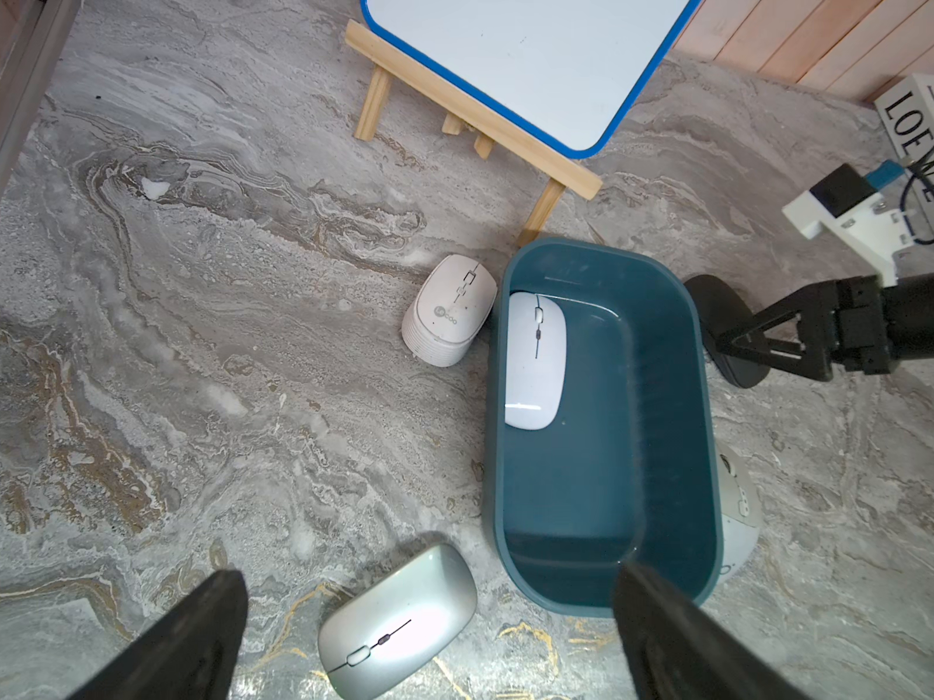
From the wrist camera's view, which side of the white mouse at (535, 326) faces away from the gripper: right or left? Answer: right
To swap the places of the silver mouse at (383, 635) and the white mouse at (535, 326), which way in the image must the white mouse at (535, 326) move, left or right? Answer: left
